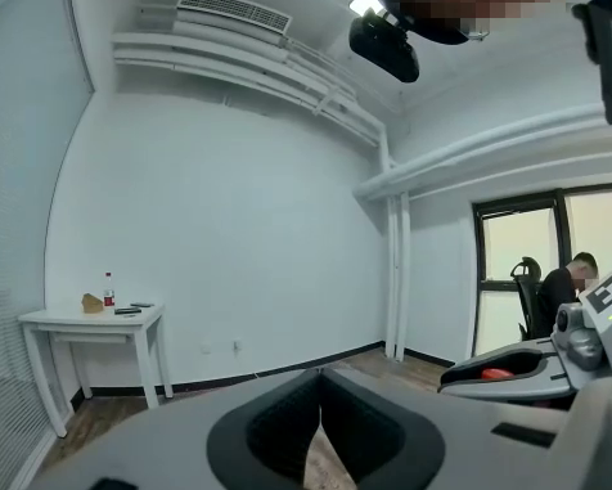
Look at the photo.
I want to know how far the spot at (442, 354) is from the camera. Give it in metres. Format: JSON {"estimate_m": 1.631}
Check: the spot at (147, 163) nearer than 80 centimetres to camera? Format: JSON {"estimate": false}
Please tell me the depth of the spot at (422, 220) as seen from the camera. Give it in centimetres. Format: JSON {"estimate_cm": 211.2}
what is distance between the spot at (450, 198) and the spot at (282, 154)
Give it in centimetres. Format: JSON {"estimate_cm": 187.3}
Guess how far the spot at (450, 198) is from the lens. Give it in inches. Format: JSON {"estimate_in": 72.0}
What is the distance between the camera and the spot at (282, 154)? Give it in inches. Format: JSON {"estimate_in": 77.0}
